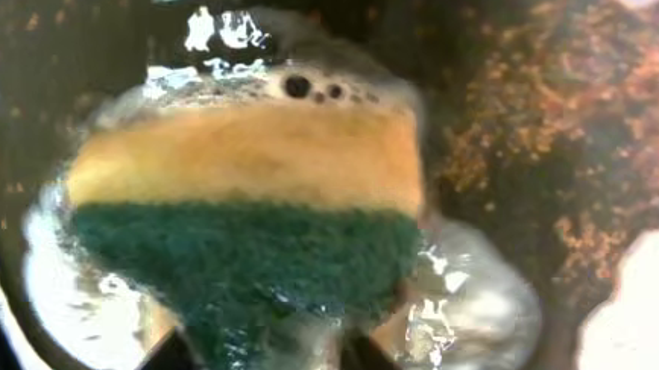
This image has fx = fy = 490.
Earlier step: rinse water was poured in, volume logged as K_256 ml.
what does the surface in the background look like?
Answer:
It's a dark brown surface with rusty orange-brown speckles and patches.
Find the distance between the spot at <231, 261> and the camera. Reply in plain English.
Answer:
That's 0.072 m.
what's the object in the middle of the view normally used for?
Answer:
It's a sponge, normally used for scrubbing and washing things like dishes and pans.
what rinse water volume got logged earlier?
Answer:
The logged rinse water volume was K_256 ml.
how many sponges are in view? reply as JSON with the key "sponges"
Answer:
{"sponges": 1}
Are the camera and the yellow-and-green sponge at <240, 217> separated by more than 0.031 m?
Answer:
Yes.
